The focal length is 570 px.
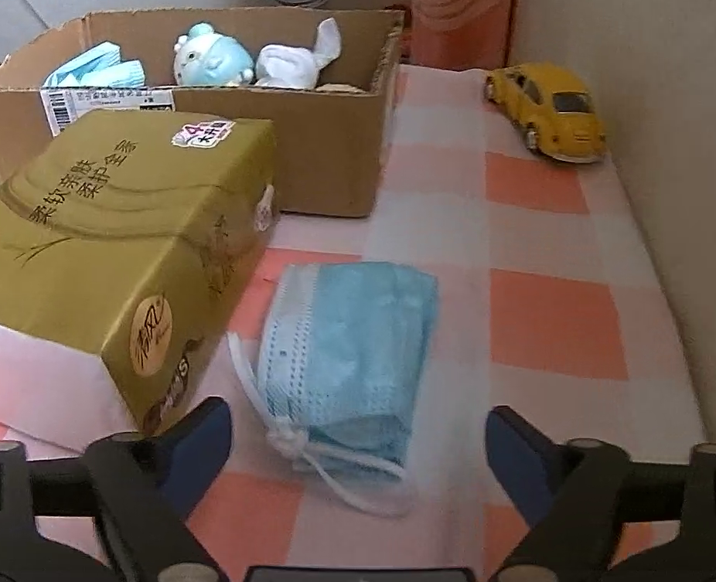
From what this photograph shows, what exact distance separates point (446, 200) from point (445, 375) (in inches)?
4.60

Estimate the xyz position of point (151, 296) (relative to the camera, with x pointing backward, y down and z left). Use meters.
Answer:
(-0.154, 0.002, 0.058)

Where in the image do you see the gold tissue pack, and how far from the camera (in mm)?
(93, 250), 159 mm

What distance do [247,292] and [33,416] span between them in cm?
10.2

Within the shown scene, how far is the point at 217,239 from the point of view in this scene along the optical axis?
194 mm

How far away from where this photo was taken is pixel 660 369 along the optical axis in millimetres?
204

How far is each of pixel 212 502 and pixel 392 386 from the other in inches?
2.62

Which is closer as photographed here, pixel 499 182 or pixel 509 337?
pixel 509 337

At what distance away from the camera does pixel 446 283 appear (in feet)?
0.790

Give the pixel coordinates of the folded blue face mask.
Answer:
[353, 348]

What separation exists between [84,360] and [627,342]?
195 mm

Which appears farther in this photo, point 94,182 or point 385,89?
point 385,89

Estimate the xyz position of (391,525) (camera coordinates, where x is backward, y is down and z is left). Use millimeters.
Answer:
(-159, 69, -10)

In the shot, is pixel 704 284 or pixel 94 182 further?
pixel 704 284

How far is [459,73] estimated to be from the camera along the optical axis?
42.8 centimetres

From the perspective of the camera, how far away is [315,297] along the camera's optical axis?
0.189 meters

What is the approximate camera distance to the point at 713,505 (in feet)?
0.215

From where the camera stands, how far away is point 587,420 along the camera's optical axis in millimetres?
187

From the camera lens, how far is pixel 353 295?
0.624 feet
